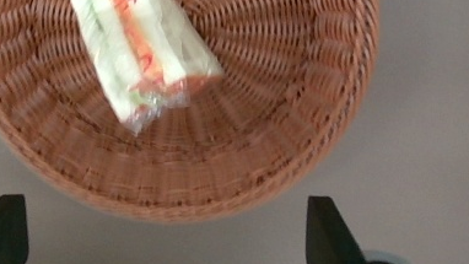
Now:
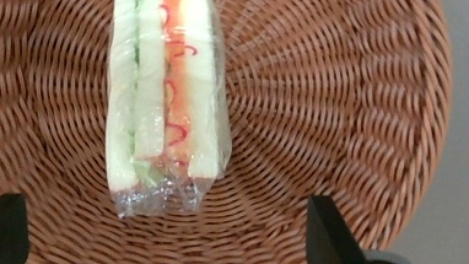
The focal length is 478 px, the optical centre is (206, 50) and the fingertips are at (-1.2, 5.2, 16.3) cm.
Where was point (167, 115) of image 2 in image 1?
[137, 53]
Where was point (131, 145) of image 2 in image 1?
[121, 86]
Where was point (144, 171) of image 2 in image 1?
[137, 96]
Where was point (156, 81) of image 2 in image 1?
[118, 34]
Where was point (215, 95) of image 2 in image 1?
[162, 22]
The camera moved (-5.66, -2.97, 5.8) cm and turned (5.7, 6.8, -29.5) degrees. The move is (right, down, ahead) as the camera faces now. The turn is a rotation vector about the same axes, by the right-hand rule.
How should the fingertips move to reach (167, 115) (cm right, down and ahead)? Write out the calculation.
Same point in image 1: (137, 53)
Lens distortion: small
Corrected for the turn = (137, 53) rotated by (-5.7, -6.8, 29.5) degrees = (76, 49)
Parallax in x = 76 - 167 = -91 px
Pixels from centre = 76 - 206 = -130 px
Depth = (focal length * move right - pixels from centre * move ahead) / parallax = (478 * (-5.66) - (-130) * 5.8) / (-91) = (-2705.48 - (-754)) / (-91) = -1951.48 / (-91) = 21.4 cm
Right of the camera = (x - centre x) * depth / focal length = (167 - 206) * 21.4 / 478 = -1.7 cm
Down from the camera = (y - centre y) * depth / focal length = (115 - 50) * 21.4 / 478 = 2.9 cm
From the fingertips = (right, down, depth) - fingertips = (-1.7, 2.9, 21.4) - (-1.2, 5.2, 16.3) = (-0.5, -2.3, 5.1) cm
Between the fingers? no
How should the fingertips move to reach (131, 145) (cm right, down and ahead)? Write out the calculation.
Same point in image 1: (121, 86)
Lens distortion: small
Corrected for the turn = (121, 86) rotated by (-5.7, -6.8, 29.5) degrees = (43, 71)
Parallax in x = 43 - 131 = -88 px
Pixels from centre = 43 - 206 = -163 px
Depth = (focal length * move right - pixels from centre * move ahead) / parallax = (478 * (-5.66) - (-163) * 5.8) / (-88) = (-2705.48 - (-945.4)) / (-88) = -1760.08 / (-88) = 20.0 cm
Right of the camera = (x - centre x) * depth / focal length = (131 - 206) * 20.0 / 478 = -3.1 cm
Down from the camera = (y - centre y) * depth / focal length = (145 - 50) * 20.0 / 478 = 4.0 cm
From the fingertips = (right, down, depth) - fingertips = (-3.1, 4.0, 20.0) - (-1.2, 5.2, 16.3) = (-1.9, -1.2, 3.7) cm
Between the fingers? no
